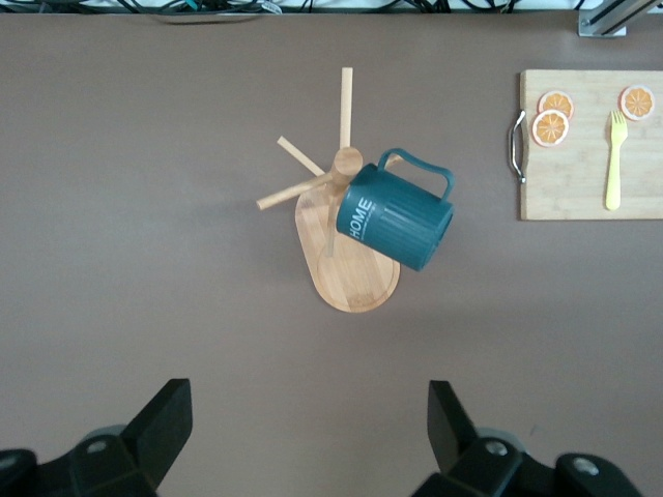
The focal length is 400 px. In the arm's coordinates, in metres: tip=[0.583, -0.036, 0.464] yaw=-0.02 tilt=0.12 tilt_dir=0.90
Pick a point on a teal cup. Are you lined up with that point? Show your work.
Teal cup: at (390, 214)
Going straight down, the gripper lands at: (307, 294)
Error right in the picture: about 0.080 m
Error up in the picture: about 0.100 m
Picture right, in the arm's axes = (cos(yaw), sin(yaw)) = (cos(-0.02), sin(-0.02)) = (1.000, -0.020)
Picture up, in the arm's axes = (-sin(yaw), cos(yaw)) = (0.020, 1.000)
Move = error right * picture right + error up * picture up = 0.080 * (1.000, -0.020) + 0.100 * (0.020, 1.000) = (0.082, 0.098) m
Goal = tip + move = (0.583, -0.036) + (0.082, 0.098) = (0.665, 0.062) m
Length of the move = sqrt(0.082^2 + 0.098^2) = 0.128 m
Lined up (within 0.02 m)? 0.128 >= 0.02, so no
